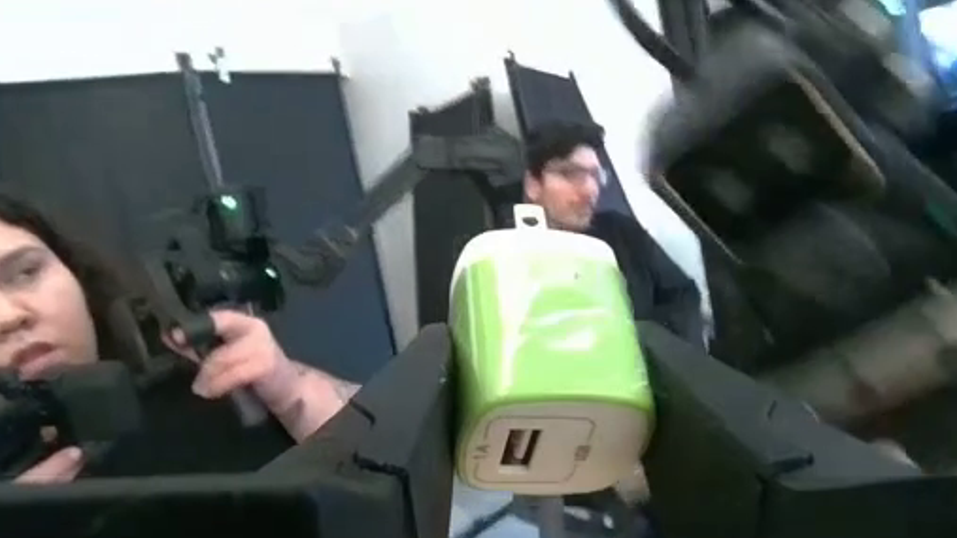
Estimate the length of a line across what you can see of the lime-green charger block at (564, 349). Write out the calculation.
Actual span ≈ 2.8 cm
Opposite edges: (456, 353), (641, 347)
Span in pixels = √((641 − 456)² + (353 − 347)²) = 185 px
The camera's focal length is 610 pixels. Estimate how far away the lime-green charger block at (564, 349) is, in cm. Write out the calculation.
Distance from the camera = focal length × actual span ÷ span in pixels = 610 × 2.8 ÷ 185 = 9.2 cm
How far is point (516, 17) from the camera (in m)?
2.58
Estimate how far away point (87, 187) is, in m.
2.09
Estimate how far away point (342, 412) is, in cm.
7.3
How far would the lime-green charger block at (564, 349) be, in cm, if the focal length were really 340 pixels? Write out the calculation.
Distance from the camera = focal length × actual span ÷ span in pixels = 340 × 2.8 ÷ 185 = 5.1 cm
